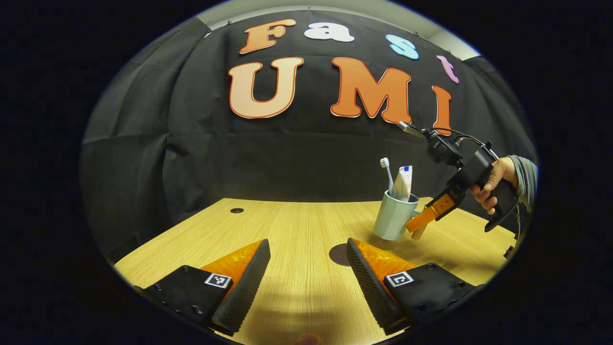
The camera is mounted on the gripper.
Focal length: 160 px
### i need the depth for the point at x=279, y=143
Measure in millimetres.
577 mm

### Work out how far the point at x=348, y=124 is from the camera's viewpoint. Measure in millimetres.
560 mm

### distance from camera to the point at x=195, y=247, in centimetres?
27.4 cm

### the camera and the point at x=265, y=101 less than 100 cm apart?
yes

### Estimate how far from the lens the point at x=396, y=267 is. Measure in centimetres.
7.8 cm

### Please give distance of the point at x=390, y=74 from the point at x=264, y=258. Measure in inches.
32.3 in

